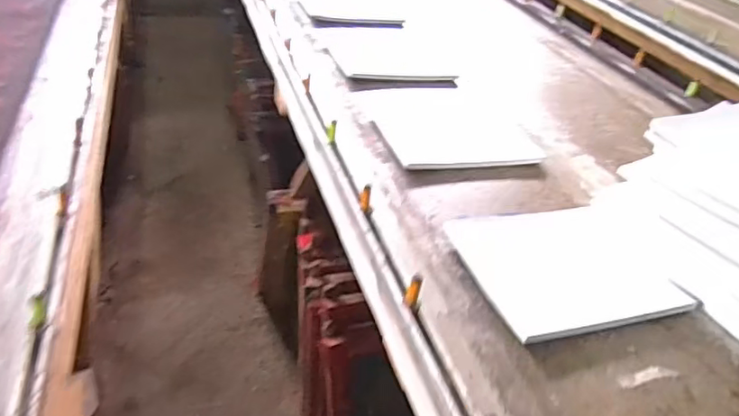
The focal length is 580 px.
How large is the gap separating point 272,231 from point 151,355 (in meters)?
0.50

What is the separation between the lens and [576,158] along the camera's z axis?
1.09m

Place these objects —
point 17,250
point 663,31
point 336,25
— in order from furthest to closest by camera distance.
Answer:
point 663,31
point 336,25
point 17,250

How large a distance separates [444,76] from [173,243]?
3.826 feet

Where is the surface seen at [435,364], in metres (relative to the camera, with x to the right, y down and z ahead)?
(0.070, 0.166, 0.618)

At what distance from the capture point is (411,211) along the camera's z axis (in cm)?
89.8

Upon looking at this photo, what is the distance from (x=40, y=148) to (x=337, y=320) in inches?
25.12

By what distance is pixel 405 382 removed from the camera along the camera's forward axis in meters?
0.66

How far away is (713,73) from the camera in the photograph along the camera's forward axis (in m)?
1.69

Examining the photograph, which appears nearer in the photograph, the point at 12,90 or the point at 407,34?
the point at 12,90

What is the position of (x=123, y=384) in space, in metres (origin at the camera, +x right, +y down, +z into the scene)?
(-0.652, 0.468, 1.542)

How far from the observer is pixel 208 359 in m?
1.66

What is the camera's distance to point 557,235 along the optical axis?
34.70 inches

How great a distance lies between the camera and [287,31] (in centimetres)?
145.0

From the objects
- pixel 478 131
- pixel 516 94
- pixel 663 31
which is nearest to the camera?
pixel 478 131

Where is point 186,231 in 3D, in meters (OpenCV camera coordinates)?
(-0.654, 0.085, 2.080)

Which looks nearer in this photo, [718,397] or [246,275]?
[718,397]

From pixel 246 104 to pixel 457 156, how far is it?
133.1cm

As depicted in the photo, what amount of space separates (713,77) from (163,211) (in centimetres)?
187.9

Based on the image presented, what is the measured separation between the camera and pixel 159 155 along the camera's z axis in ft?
8.40

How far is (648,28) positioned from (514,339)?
157.2 centimetres

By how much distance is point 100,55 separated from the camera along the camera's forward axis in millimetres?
1278

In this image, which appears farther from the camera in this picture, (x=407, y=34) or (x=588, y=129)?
(x=407, y=34)
